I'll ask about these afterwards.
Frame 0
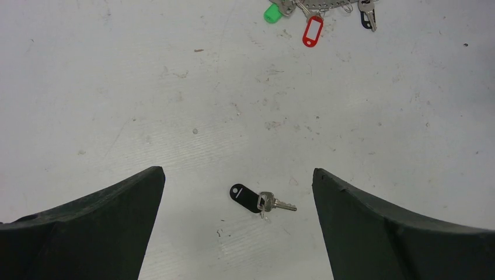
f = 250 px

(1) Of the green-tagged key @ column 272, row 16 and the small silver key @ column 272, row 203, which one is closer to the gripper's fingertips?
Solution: small silver key
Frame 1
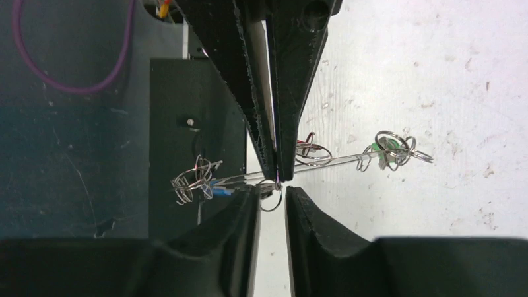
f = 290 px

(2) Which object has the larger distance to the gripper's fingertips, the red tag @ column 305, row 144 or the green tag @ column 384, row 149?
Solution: green tag
